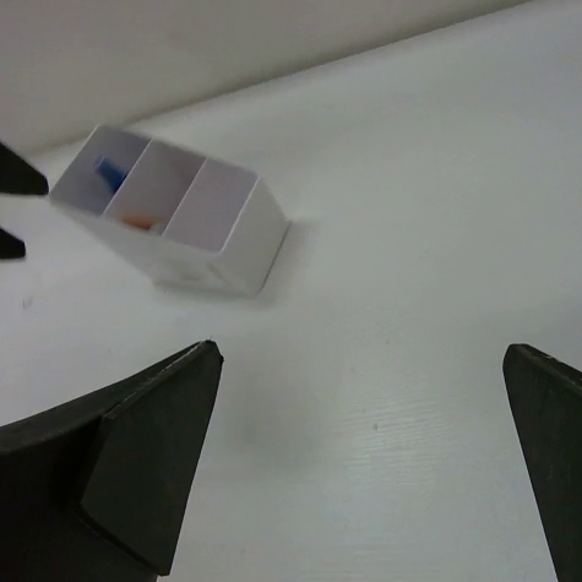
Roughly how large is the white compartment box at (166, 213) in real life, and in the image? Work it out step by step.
Actual size ≈ 19.7 cm
Edges: (59, 179), (277, 249)
Apparent size = √((277 − 59)² + (249 − 179)²) = 229 px
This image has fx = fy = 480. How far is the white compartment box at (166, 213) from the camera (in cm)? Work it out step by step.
Depth = focal length × actual size / apparent size = 480 × 19.7 / 229 = 41.3 cm
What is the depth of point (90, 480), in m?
0.081
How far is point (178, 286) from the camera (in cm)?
49.3
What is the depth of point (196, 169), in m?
0.454
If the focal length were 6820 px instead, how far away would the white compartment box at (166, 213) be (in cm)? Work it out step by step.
Depth = focal length × actual size / apparent size = 6820 × 19.7 / 229 = 586.7 cm
